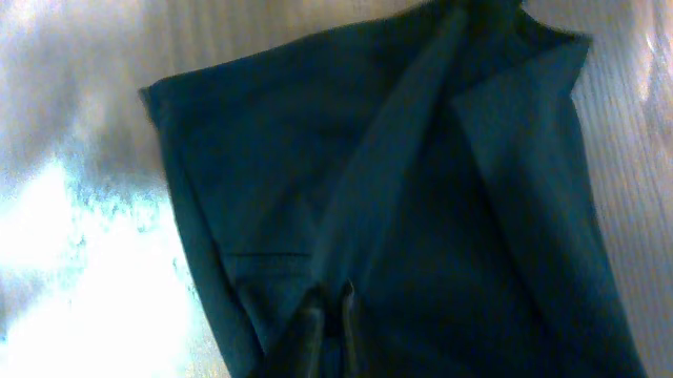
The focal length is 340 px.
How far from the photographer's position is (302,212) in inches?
4.81

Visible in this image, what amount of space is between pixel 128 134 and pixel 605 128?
183mm

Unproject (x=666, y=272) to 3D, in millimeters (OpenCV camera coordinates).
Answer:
(133, 34, 136)

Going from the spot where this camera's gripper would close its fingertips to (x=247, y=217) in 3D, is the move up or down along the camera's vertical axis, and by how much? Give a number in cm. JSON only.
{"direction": "up", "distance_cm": 2.4}

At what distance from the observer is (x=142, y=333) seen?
0.405 feet

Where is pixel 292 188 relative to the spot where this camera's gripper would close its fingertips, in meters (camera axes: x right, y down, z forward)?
(-0.014, -0.034, 0.028)

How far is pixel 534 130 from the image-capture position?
126 mm

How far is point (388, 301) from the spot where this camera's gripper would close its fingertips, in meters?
0.036

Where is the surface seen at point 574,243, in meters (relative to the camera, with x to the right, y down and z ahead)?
(0.090, 0.021, 0.125)

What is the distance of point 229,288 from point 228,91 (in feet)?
0.232

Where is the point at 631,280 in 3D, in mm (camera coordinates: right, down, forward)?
(119, 37, 135)

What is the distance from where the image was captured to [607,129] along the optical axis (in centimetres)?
13.4

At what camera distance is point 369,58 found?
0.125 m

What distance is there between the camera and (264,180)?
0.123m

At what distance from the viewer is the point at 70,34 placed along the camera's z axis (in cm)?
12.2

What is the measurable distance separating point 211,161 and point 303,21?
62mm

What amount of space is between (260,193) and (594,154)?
131 millimetres

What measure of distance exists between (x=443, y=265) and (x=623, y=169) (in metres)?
0.084

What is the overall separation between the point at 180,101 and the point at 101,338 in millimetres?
91

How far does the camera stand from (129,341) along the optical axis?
0.404 ft

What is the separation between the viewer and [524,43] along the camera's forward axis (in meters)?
0.129

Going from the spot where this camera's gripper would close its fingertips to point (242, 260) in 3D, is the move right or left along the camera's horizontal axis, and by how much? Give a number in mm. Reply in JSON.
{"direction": "left", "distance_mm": 32}
